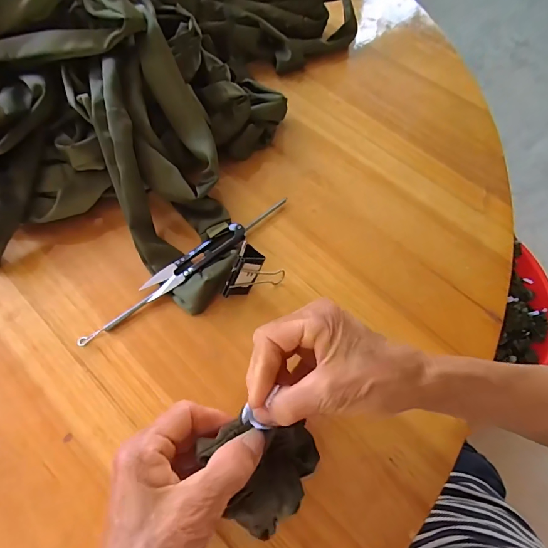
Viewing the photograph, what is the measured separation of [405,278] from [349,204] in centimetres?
9.2

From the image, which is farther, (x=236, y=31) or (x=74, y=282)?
(x=236, y=31)

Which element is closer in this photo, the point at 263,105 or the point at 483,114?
the point at 263,105

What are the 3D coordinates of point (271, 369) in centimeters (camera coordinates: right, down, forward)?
(-0.1, 5.6, 22.0)

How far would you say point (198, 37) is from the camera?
0.371 meters

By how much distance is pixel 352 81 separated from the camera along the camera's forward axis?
0.465m

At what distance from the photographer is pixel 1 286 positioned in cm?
32.9

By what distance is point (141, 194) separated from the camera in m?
0.330

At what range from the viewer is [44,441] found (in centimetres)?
27.7

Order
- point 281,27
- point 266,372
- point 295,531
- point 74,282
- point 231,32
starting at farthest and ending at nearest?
point 281,27
point 231,32
point 74,282
point 295,531
point 266,372

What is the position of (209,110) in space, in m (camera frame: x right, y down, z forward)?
(-0.064, -0.161, 0.372)

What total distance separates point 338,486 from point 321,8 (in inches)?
21.03

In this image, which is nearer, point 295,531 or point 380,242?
point 295,531

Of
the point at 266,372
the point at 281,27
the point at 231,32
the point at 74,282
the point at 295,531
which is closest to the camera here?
the point at 266,372

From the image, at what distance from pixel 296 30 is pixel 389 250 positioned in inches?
13.03

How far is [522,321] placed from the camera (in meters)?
0.890

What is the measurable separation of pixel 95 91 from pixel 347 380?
0.315m

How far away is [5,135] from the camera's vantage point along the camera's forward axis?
32.6 cm

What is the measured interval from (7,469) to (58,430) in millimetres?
38

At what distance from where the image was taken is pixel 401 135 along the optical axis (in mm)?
426

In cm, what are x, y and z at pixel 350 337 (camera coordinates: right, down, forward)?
(4.5, 3.7, 22.2)

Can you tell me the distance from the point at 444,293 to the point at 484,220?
98mm

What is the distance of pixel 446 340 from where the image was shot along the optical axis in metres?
0.313
